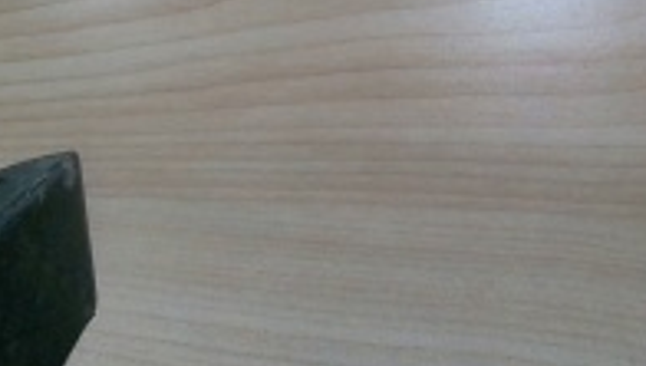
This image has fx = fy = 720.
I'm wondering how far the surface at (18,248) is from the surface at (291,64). ~110 mm.
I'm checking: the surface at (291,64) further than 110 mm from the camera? Yes.
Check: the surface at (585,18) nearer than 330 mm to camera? Yes.
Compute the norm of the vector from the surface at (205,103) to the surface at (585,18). ~97 mm.
